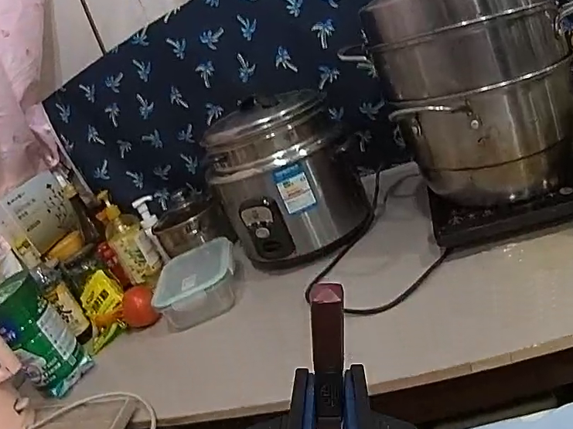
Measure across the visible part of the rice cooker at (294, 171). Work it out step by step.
Real size ≈ 22.8 cm
Endpoints: (223, 209), (346, 144)
Apparent size = √((346 - 223)² + (209 - 144)²) = 139 px
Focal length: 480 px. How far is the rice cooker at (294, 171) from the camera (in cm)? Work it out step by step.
Distance = focal length × real size / apparent size = 480 × 22.8 / 139 = 78.7 cm
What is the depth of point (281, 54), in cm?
89.9
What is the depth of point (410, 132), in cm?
65.2
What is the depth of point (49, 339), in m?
0.706
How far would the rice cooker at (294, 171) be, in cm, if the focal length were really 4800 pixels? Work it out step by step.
Distance = focal length × real size / apparent size = 4800 × 22.8 / 139 = 787.3 cm
